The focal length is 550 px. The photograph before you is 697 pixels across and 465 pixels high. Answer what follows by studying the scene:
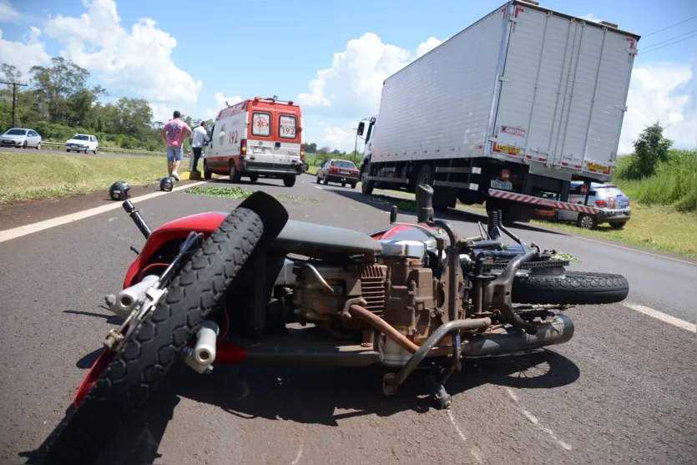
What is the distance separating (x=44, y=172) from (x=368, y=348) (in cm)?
2407

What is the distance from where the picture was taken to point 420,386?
3283 mm

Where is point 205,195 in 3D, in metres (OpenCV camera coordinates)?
(-3.11, -0.80, 12.03)

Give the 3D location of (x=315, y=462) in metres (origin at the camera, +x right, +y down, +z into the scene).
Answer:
(-0.14, 0.99, 2.38)

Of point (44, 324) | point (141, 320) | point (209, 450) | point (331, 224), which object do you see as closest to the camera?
point (141, 320)

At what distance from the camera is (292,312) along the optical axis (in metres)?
2.94

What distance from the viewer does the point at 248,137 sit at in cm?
1964

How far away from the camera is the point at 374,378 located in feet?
10.9

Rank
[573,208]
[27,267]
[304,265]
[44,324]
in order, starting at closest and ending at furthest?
[304,265], [44,324], [27,267], [573,208]

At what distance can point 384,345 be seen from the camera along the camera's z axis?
2914mm

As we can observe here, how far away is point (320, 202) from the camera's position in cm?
1413

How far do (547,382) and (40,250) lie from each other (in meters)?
4.70

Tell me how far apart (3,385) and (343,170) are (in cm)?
2999

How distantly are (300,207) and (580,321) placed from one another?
7.71 metres

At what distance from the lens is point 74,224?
6.88 metres

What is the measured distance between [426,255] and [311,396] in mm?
1018

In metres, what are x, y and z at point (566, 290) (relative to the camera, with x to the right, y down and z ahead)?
(1.39, 0.37, 3.53)

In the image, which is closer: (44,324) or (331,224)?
(44,324)

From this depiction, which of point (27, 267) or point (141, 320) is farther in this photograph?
point (27, 267)

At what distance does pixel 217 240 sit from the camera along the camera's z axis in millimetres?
2197

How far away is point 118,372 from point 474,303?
2.14m

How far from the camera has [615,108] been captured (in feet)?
47.8

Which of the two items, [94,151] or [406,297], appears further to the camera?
[94,151]
